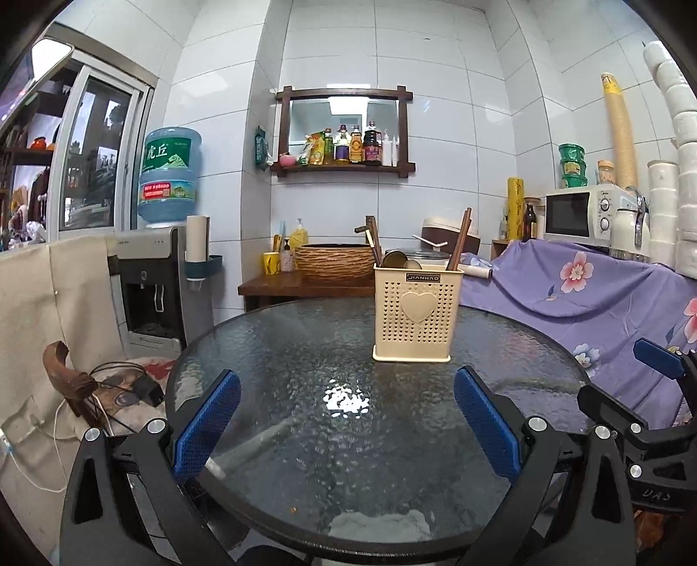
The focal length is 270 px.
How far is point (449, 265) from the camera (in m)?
0.431
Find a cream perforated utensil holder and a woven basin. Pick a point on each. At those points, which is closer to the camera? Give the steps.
Cream perforated utensil holder: at (417, 314), depth: about 40.9 cm
Woven basin: at (333, 261), depth: about 102.9 cm
Comparison: 40.9 < 102.9
Closer to the camera: cream perforated utensil holder
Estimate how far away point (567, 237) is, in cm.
85.6
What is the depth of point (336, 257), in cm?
102.2
